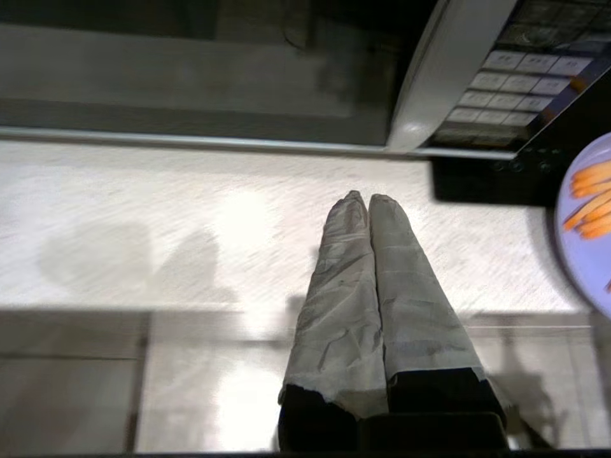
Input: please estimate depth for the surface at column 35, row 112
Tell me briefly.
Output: Close to 0.367 metres.
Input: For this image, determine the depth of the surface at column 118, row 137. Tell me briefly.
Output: The surface at column 118, row 137 sits about 0.388 metres away.
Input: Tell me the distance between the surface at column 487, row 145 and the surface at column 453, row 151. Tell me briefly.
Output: It comes to 0.031 metres.
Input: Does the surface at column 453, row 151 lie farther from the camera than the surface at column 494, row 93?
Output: Yes
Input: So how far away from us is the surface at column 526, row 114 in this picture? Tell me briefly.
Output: Maybe 0.324 metres.
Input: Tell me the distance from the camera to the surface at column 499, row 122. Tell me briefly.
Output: 0.338 metres from the camera.
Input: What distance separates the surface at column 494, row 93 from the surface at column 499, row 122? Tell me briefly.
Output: I get 0.041 metres.
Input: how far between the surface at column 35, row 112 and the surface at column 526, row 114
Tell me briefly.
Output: Straight line: 0.410 metres.
